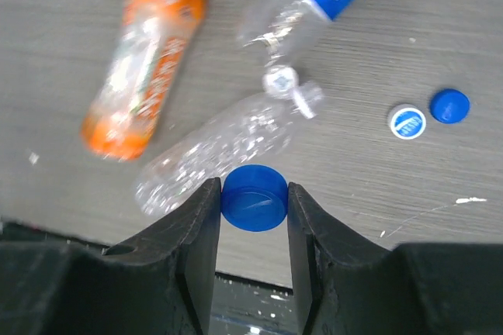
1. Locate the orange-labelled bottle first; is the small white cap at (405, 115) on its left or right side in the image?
right
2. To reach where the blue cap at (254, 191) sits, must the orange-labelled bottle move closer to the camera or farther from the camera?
closer
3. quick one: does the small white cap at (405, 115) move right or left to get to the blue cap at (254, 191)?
left
